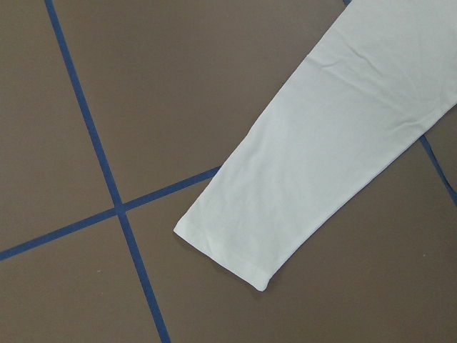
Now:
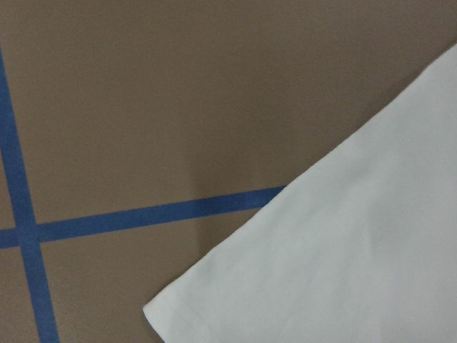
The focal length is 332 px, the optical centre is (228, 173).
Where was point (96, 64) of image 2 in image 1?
[135, 136]
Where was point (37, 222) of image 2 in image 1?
[123, 203]
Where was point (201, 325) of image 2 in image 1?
[200, 231]
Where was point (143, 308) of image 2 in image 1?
[173, 230]
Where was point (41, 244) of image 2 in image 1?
[126, 212]
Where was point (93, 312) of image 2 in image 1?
[152, 236]
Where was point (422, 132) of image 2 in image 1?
[274, 128]
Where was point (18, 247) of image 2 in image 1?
[116, 215]
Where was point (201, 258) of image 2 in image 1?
[193, 203]
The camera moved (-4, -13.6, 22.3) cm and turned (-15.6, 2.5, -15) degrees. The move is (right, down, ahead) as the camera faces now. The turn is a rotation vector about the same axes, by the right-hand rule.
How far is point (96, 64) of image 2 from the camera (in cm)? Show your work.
Match in image 1: (135, 136)
Lens distortion: small
Corrected for the turn = (135, 136) rotated by (15.6, -2.5, 15) degrees = (137, 11)
Disparity in y = 11 − 64 = -53 px
Pixels from centre = 11 − 173 = -162 px
Depth = (focal length × move down − pixels from centre × move ahead) ÷ disparity = (332 × (-13.6) − (-162) × 22.3) ÷ (-53) = (-4515.2 − (-3612.6)) ÷ (-53) = -902.6 ÷ (-53) = 17.0 cm
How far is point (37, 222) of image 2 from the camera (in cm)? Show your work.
Match in image 1: (123, 203)
Lens distortion: small
Corrected for the turn = (123, 203) rotated by (15.6, -2.5, 15) degrees = (112, 81)
Disparity in y = 81 − 222 = -141 px
Pixels from centre = 81 − 173 = -92 px
Depth = (focal length × move down − pixels from centre × move ahead) ÷ disparity = (332 × (-13.6) − (-92) × 22.3) ÷ (-141) = (-4515.2 − (-2051.6)) ÷ (-141) = -2463.6 ÷ (-141) = 17.5 cm
